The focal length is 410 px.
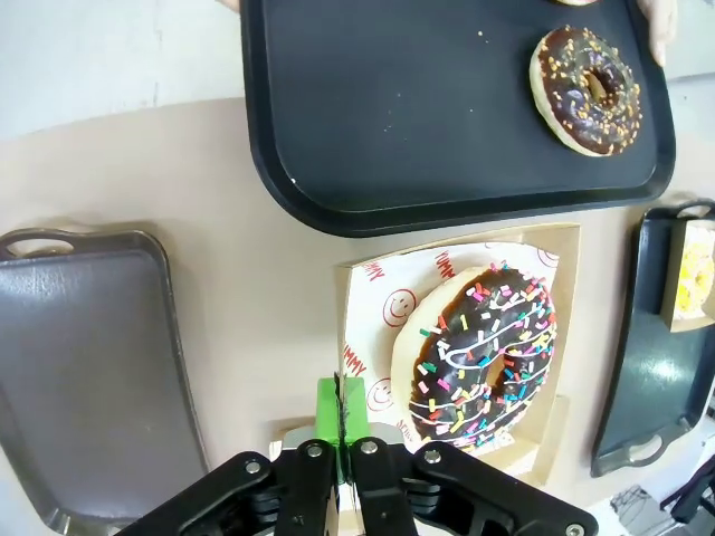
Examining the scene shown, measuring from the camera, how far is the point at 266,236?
1.107 ft

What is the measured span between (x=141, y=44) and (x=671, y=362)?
2.495 feet

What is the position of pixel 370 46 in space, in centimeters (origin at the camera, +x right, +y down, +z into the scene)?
(0.7, -12.5, 19.9)

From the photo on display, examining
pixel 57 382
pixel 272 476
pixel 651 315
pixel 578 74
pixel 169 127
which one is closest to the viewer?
pixel 272 476

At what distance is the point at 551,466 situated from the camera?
0.450 m

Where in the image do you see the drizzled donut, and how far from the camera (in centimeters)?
(482, 353), 14.5 centimeters

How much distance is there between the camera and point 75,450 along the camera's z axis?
353 mm

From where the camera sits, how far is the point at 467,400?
0.149m

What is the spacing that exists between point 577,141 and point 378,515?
0.233 metres

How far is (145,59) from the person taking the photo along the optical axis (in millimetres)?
285

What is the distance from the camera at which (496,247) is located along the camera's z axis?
0.506ft

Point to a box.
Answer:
(373, 293)

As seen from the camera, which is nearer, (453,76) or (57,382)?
(453,76)

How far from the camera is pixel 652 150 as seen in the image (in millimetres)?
251

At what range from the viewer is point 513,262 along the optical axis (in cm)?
15.9

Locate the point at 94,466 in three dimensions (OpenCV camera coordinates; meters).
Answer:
(-0.305, 0.224, 0.361)

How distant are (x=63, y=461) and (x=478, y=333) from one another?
494mm

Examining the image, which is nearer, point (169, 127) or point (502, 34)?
point (502, 34)

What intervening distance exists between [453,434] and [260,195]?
25.0 cm
